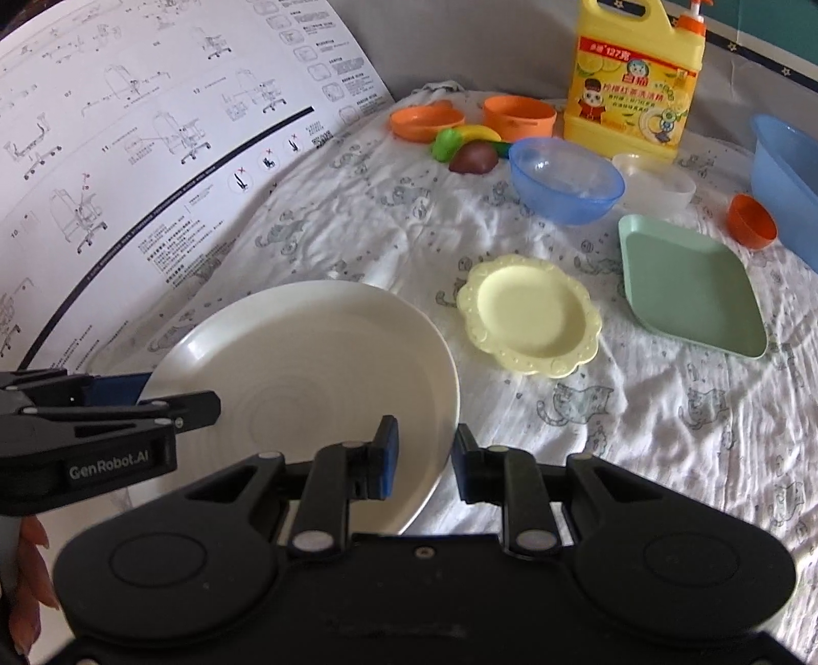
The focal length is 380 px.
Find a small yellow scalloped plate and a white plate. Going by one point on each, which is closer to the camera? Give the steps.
Small yellow scalloped plate: pixel (529, 315), depth ≈ 25.0 cm
White plate: pixel (305, 366), depth ≈ 19.5 cm
Compare the depths: 19.5 < 25.0
Closer to the camera: white plate
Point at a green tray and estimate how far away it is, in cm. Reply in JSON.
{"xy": [688, 289], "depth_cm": 26.3}
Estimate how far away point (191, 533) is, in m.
0.050
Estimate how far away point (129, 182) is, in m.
0.288
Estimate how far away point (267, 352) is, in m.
0.201
